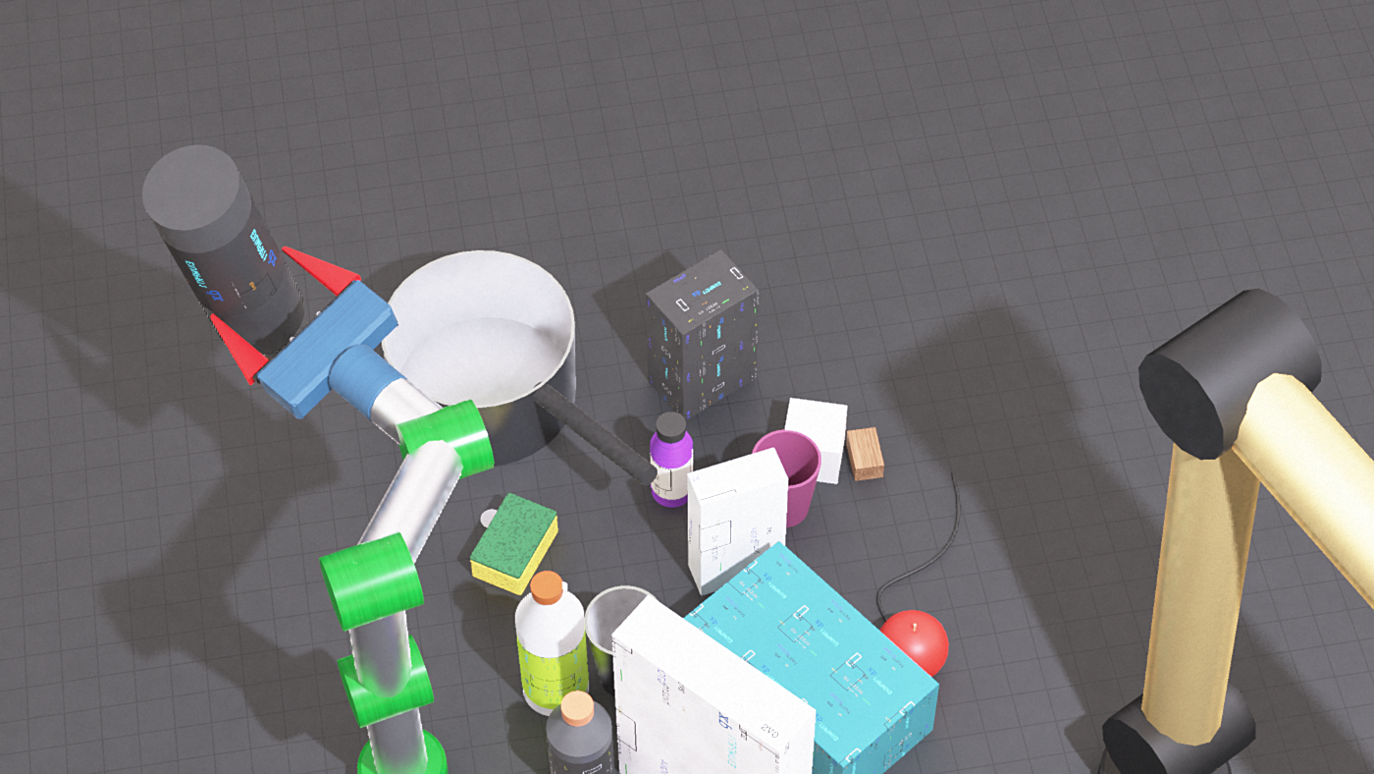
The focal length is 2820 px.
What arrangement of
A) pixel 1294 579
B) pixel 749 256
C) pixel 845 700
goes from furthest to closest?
pixel 749 256, pixel 1294 579, pixel 845 700

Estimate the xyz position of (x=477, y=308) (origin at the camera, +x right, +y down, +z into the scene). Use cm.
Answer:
(-22.6, -8.4, 303.6)

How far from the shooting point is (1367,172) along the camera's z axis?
3.162 meters

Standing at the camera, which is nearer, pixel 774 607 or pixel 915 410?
pixel 774 607

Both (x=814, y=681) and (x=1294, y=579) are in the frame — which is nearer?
(x=814, y=681)

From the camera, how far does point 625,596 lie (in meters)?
2.744

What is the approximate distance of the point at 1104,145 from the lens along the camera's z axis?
3185 mm

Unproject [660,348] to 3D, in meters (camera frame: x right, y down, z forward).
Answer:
(-0.028, -0.040, 2.921)

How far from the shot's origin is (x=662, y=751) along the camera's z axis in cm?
263.0

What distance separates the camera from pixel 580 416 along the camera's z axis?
2827mm

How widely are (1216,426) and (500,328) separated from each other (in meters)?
1.069

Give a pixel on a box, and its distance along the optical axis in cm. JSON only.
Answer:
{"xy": [700, 704], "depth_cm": 249.5}

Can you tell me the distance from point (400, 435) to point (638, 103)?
844 mm

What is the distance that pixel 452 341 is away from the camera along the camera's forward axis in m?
3.031

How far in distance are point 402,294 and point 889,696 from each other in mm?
680

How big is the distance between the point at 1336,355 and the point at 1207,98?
14.69 inches

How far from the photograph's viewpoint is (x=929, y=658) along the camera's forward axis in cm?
275.2

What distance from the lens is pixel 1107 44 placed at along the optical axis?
3.271 metres
